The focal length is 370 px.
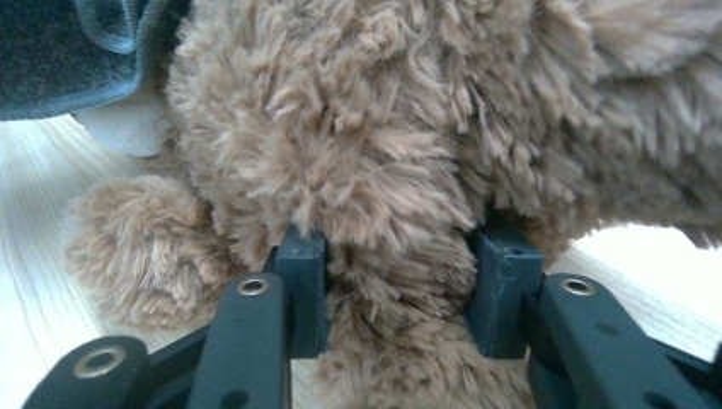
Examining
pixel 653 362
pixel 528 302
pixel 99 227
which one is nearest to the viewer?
pixel 653 362

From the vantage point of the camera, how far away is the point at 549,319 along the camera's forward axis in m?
0.066

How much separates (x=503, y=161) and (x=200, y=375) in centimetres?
6.6

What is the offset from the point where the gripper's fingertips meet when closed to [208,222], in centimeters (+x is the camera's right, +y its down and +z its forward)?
(-6.6, -0.2, 2.7)

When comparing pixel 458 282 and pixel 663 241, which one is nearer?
pixel 458 282

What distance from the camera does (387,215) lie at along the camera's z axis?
0.075 m

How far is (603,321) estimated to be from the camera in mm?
60

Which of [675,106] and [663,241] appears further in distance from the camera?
[663,241]

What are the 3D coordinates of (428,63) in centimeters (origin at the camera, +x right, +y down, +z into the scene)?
(1.4, -2.8, 7.3)

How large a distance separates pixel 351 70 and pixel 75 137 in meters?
0.276

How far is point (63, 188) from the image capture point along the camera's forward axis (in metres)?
0.221

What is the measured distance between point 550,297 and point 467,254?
1.9cm

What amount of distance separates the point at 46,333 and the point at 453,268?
17.2 centimetres

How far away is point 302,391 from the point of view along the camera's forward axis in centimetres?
10.5

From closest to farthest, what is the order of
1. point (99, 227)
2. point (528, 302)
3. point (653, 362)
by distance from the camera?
1. point (653, 362)
2. point (528, 302)
3. point (99, 227)

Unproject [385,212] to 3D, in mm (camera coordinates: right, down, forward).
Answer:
(5, 1, 75)

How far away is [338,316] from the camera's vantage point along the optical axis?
3.40 inches

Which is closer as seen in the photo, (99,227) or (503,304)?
(503,304)

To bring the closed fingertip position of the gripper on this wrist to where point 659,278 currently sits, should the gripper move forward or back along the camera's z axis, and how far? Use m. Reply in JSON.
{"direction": "forward", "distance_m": 0.025}

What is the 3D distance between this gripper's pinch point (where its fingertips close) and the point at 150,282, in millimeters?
84

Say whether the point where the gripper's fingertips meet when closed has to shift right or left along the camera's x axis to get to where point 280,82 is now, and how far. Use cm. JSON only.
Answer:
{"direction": "left", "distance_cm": 2.6}

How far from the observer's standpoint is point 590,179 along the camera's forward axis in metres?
0.074

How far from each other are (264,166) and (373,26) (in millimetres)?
37

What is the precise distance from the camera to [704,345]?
0.381 feet

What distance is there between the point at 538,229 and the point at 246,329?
0.067 m

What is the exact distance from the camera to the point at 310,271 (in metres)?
0.074

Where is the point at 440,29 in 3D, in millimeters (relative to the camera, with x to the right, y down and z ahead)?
(15, -34, 71)
